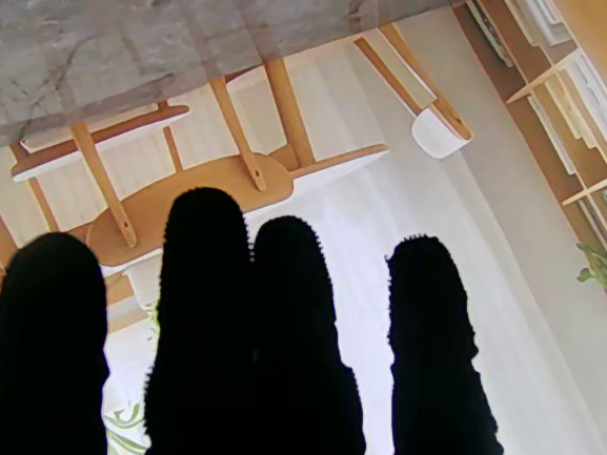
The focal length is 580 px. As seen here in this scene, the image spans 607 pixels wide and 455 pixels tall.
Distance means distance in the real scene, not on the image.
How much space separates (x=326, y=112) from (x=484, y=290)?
21.3 centimetres

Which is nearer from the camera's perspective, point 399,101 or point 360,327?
point 360,327

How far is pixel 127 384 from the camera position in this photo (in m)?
0.457

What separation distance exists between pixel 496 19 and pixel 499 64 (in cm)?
5.1

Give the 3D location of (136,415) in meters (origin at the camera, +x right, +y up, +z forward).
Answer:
(-0.129, -0.148, 0.452)

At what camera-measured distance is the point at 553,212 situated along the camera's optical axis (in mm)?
519

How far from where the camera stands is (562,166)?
53.2 centimetres

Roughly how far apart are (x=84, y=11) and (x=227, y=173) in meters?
0.213

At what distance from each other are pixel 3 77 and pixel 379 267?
0.304 meters

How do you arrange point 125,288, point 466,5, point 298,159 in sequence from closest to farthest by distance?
point 125,288 → point 298,159 → point 466,5

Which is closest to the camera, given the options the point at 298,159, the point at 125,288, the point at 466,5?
the point at 125,288

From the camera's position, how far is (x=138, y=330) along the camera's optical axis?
46.6cm

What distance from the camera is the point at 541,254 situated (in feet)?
1.662

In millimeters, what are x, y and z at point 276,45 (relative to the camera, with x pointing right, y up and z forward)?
(-21, 153, 493)

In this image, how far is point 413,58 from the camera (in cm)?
55.2

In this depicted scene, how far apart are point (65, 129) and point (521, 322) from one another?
16.57 inches

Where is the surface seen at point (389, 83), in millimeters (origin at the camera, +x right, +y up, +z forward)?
(83, 135, 543)

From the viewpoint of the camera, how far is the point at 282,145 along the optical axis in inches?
20.25

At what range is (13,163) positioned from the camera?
19.43 inches

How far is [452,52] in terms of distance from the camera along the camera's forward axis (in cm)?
55.9

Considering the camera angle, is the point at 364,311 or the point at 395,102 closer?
the point at 364,311

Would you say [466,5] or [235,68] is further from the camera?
[466,5]

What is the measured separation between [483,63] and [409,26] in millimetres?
80
